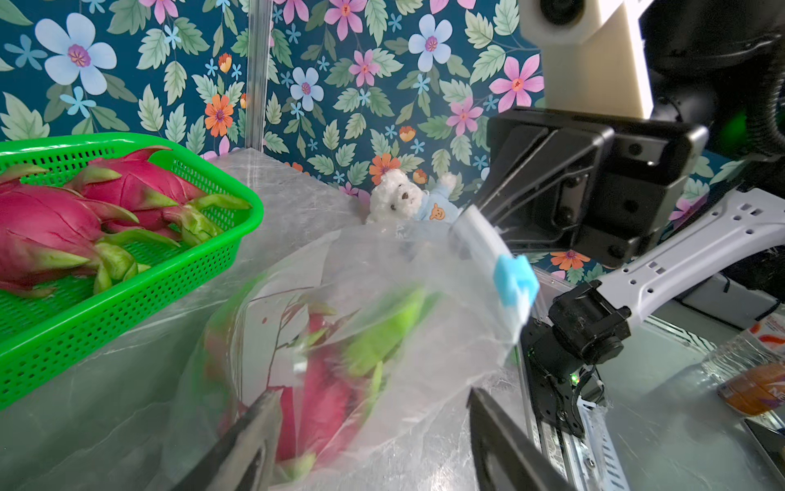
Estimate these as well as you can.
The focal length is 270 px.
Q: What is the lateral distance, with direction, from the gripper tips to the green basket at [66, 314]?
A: Estimate: 0.242 m left.
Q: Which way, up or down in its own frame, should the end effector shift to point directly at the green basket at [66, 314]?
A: You'd move down.
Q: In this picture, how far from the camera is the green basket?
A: Estimated at 0.211 m.
